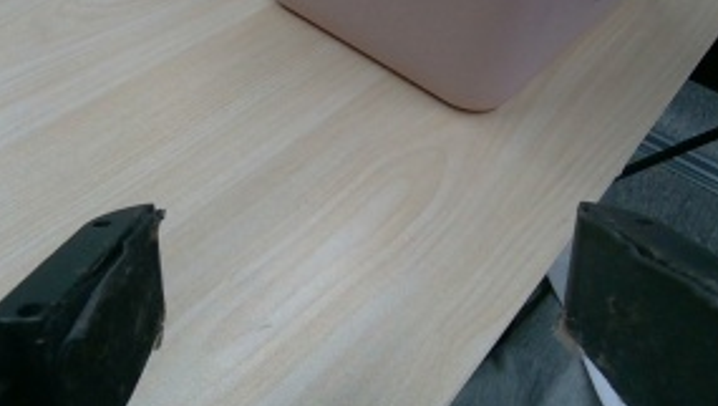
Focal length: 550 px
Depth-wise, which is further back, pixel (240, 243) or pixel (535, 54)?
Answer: pixel (535, 54)
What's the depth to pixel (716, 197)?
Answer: About 1024 millimeters from the camera.
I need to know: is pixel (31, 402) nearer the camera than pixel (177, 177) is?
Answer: Yes
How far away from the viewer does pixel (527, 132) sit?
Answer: Somewhere near 247 millimeters.
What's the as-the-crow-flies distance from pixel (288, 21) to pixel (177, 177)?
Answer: About 119 millimeters apart.
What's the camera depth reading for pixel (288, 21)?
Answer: 281 millimeters.
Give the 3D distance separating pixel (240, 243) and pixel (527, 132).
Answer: Somewhere around 138 millimeters.
